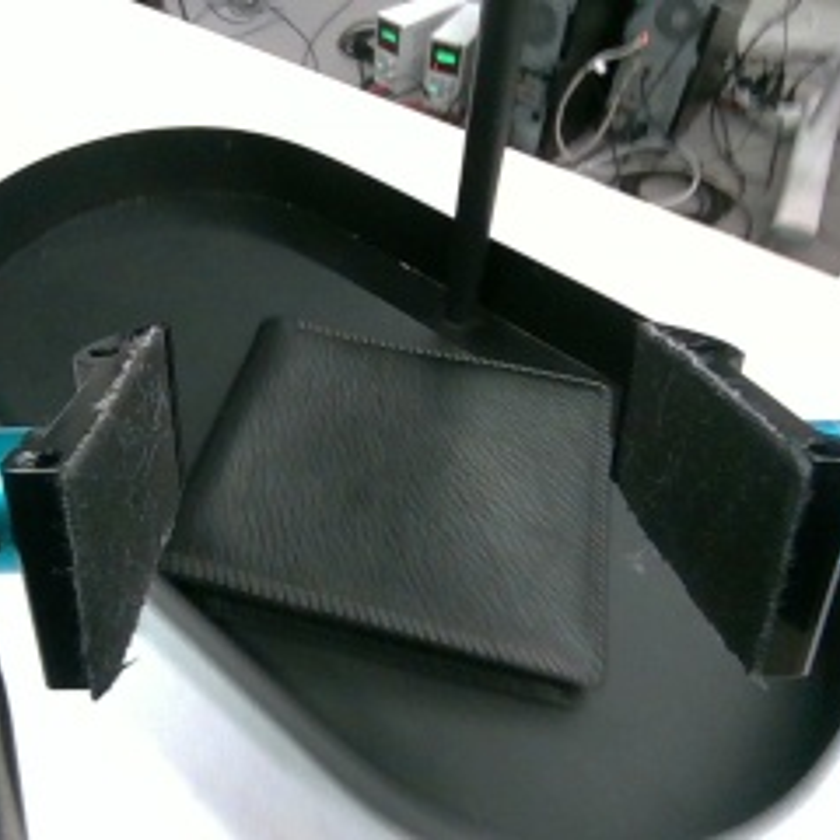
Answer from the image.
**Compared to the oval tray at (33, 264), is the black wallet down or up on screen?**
down

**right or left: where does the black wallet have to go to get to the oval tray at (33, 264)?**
left

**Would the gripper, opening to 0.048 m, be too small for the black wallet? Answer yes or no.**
yes

